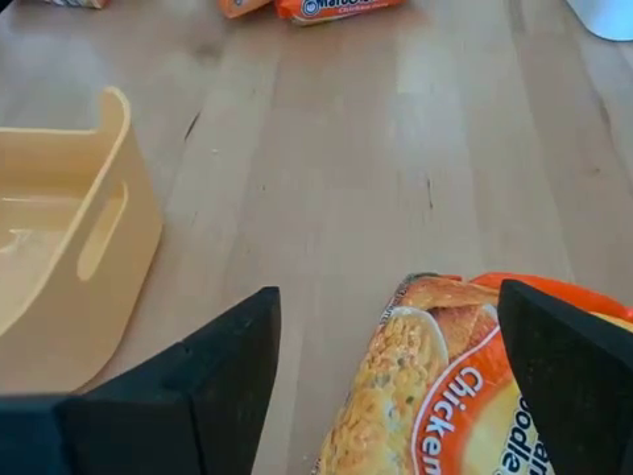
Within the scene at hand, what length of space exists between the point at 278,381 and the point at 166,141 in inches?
7.41

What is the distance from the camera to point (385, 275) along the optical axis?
0.232 m

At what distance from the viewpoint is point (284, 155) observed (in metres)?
0.288

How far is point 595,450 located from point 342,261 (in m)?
0.175

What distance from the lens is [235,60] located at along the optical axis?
35.2 centimetres

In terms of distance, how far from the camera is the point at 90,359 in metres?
0.197

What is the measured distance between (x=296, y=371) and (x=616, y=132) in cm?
25.9

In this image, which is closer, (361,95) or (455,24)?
(361,95)

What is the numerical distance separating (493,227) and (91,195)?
7.97 inches

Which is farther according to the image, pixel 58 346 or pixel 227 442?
pixel 58 346

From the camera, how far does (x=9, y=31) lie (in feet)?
1.322

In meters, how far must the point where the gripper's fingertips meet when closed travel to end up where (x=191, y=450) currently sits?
0.059

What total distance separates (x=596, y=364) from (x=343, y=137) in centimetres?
24.4

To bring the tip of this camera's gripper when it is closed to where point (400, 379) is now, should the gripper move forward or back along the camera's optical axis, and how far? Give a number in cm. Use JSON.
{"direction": "forward", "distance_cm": 6.1}

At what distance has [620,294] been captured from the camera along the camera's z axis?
212 millimetres

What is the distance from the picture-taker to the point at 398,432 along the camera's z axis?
0.515 ft

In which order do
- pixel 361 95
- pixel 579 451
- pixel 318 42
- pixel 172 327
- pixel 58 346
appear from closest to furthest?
1. pixel 579 451
2. pixel 58 346
3. pixel 172 327
4. pixel 361 95
5. pixel 318 42

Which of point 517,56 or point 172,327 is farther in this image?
point 517,56

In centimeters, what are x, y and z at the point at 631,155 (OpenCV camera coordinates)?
(20.2, -5.3, 26.3)

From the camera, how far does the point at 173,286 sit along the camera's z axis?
239 millimetres

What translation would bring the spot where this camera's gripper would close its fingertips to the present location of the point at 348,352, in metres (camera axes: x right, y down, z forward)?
(-0.001, 0.038, 0.101)

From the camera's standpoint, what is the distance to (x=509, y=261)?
229mm

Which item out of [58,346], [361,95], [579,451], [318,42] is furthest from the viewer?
[318,42]

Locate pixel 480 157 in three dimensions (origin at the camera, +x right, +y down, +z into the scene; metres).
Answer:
(0.106, -0.052, 0.272)

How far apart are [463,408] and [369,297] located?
7.9cm

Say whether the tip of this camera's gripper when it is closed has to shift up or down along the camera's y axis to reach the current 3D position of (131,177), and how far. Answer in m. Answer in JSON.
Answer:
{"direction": "up", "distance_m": 0.046}

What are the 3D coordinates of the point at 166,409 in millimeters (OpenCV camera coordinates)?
(-19, 22, 56)
